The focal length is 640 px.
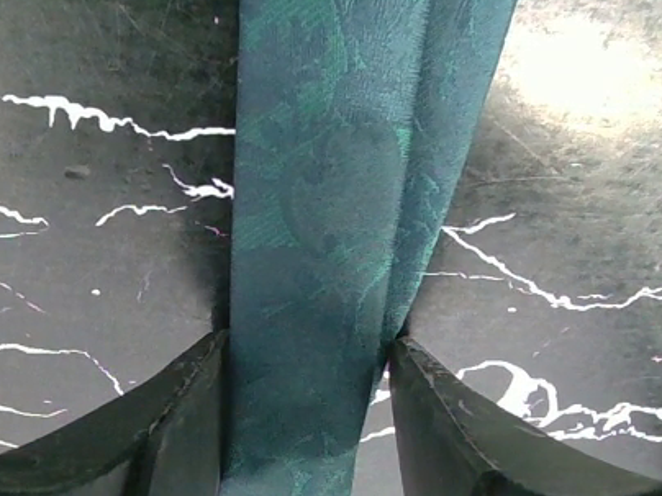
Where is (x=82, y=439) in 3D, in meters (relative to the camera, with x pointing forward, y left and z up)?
(0.082, 0.033, -0.025)

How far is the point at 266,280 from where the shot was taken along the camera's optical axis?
0.434 ft

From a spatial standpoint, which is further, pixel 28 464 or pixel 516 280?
pixel 516 280

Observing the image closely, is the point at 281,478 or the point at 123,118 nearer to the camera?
the point at 123,118

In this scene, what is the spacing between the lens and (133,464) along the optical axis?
77mm

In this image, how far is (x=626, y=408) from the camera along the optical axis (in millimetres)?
163

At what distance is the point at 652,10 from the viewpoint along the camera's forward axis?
110 mm

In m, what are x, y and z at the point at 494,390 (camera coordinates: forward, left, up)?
(0.158, -0.040, -0.035)

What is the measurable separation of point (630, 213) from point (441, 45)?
5.6 cm

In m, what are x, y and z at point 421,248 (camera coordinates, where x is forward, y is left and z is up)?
(0.132, -0.019, 0.000)

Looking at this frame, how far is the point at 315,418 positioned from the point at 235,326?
0.03 meters

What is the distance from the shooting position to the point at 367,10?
10.4cm

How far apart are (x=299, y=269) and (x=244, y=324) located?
0.062ft

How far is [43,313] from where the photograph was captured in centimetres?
14.4

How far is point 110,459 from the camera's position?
7.5 centimetres

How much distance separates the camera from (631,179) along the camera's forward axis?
0.418 ft

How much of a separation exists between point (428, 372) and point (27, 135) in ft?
0.29

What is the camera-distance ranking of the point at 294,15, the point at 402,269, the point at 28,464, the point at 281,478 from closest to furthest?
the point at 28,464 → the point at 294,15 → the point at 402,269 → the point at 281,478

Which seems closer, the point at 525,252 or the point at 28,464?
the point at 28,464

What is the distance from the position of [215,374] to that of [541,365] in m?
0.08

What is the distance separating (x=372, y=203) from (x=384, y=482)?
0.302 feet

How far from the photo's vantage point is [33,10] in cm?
10.9

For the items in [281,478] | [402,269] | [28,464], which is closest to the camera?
[28,464]
